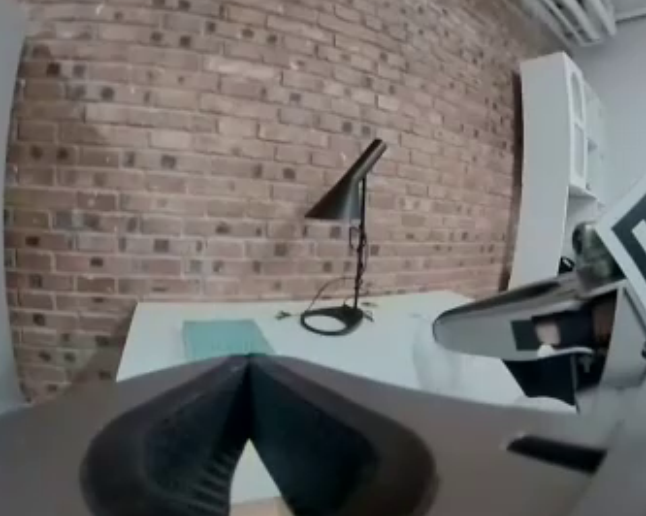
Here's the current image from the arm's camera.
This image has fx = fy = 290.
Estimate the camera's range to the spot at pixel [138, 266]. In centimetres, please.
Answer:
68.2
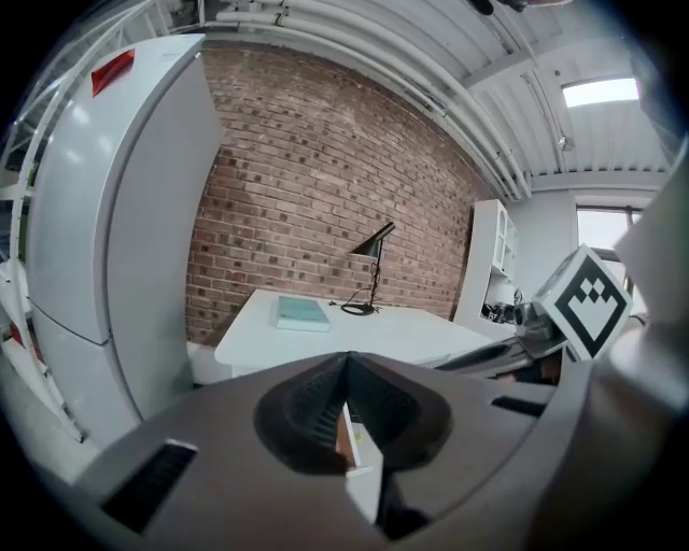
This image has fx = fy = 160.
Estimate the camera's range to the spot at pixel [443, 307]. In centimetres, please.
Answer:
141.7
